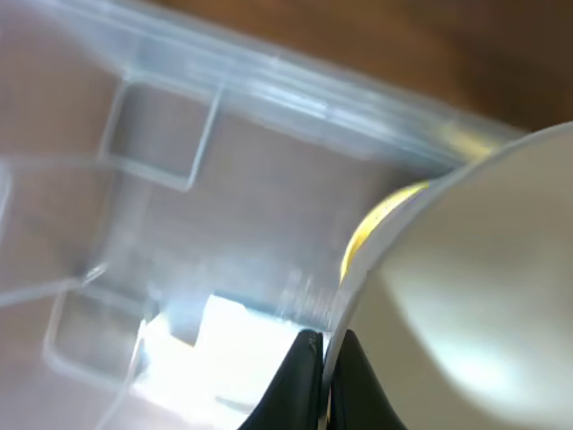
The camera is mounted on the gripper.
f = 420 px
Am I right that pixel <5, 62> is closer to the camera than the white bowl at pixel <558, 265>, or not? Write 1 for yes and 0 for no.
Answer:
0
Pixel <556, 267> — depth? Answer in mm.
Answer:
126 millimetres.
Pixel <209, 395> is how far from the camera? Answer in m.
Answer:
0.341 metres.
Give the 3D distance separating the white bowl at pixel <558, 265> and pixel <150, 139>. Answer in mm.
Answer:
287 millimetres.
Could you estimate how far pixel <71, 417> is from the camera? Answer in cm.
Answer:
35.8 centimetres.
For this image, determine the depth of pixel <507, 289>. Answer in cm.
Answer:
12.9 centimetres.
